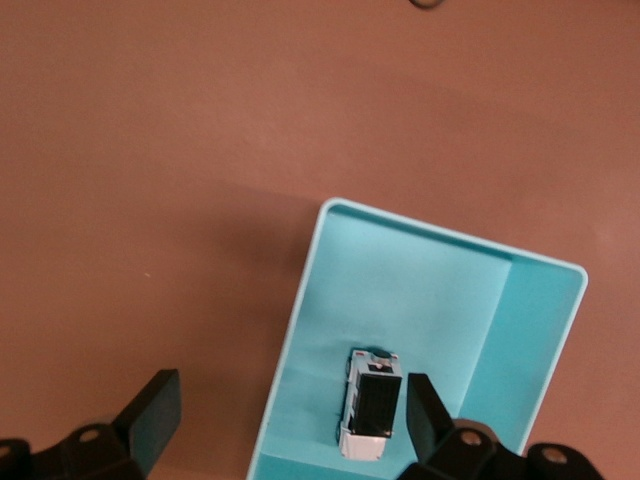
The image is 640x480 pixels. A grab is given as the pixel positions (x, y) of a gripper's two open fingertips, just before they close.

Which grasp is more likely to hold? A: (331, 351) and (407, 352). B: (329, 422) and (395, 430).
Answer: B

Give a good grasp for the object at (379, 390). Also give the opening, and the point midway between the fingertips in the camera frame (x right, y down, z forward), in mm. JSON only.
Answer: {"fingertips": [[327, 407], [403, 414]], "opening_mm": 85, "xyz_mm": [48, 185, 419]}

